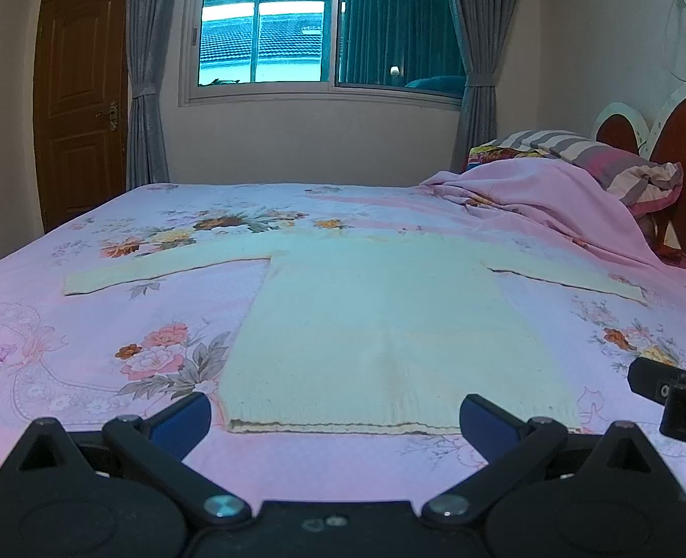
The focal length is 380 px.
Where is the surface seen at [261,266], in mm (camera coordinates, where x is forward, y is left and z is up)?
(614, 133, 21)

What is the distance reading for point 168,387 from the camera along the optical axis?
32.6 centimetres

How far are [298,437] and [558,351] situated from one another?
1.096 ft

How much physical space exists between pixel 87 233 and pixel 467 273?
2.853 feet

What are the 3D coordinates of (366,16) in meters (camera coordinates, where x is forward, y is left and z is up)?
(1.839, -0.138, 1.535)

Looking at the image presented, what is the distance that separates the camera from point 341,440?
0.938 feet

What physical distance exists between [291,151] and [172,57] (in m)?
0.948

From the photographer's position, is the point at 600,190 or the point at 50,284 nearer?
the point at 50,284

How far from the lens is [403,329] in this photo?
0.445 metres

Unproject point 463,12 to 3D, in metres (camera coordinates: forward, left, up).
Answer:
(1.635, -0.655, 1.473)

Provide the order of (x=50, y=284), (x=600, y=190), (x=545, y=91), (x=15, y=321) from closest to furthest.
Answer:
(x=15, y=321), (x=50, y=284), (x=600, y=190), (x=545, y=91)

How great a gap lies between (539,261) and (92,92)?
8.140 ft

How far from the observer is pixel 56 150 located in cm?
188.6

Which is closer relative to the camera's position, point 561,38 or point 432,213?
point 432,213

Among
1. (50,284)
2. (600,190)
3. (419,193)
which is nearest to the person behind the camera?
(50,284)

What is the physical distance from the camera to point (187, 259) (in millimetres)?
637

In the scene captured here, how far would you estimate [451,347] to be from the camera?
1.348 ft

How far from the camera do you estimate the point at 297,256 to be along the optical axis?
65.7cm

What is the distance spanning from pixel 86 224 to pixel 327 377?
2.904 ft

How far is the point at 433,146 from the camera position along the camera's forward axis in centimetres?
200.6

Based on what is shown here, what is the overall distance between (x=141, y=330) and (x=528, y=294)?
570 mm

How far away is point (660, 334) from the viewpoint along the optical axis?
0.468 metres
